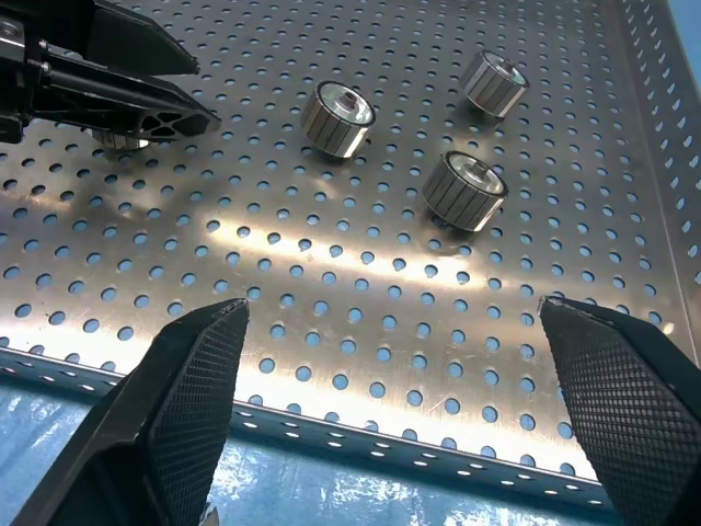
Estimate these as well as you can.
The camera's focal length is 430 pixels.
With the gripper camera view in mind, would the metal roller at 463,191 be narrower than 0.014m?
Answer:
No.
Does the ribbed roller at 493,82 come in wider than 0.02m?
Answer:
Yes.
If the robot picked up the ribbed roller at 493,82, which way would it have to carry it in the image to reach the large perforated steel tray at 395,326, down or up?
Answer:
Down.
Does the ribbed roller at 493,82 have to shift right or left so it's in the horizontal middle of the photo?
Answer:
Left.
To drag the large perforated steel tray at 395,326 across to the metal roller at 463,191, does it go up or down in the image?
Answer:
Up.
